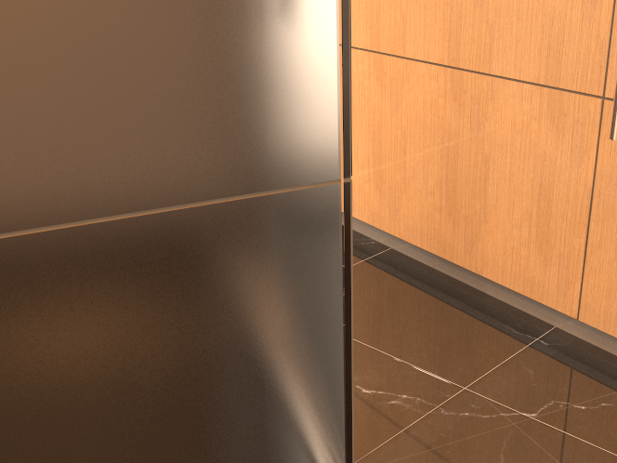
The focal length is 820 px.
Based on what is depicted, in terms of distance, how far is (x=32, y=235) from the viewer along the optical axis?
68.4 inches

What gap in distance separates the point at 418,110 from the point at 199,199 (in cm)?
53

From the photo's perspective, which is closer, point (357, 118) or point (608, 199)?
point (608, 199)

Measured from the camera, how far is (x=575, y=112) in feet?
4.46

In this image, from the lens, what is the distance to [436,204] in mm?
1707

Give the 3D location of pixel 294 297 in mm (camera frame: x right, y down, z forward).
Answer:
(-36, 163, 2042)

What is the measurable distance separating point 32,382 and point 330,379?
75 centimetres

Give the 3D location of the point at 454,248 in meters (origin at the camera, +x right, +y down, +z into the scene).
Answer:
(0.30, 0.04, 1.69)

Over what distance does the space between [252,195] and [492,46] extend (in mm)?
677

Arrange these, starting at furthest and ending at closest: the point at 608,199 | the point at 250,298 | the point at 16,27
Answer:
the point at 250,298 → the point at 16,27 → the point at 608,199

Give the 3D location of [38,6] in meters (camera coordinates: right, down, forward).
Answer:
(-0.51, -0.43, 1.60)

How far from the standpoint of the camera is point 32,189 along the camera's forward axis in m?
1.71

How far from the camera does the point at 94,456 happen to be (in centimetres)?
197

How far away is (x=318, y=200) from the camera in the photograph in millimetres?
1979

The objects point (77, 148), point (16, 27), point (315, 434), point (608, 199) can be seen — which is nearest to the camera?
point (608, 199)

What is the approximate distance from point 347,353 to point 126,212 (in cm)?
70

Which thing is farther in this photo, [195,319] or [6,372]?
[195,319]

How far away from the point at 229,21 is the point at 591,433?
3.59ft

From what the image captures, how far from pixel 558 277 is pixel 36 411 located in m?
1.19

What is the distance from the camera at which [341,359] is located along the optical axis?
217 centimetres

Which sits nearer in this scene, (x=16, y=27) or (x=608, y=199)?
(x=608, y=199)

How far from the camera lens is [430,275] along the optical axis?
5.82ft

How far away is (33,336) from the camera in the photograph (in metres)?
1.81
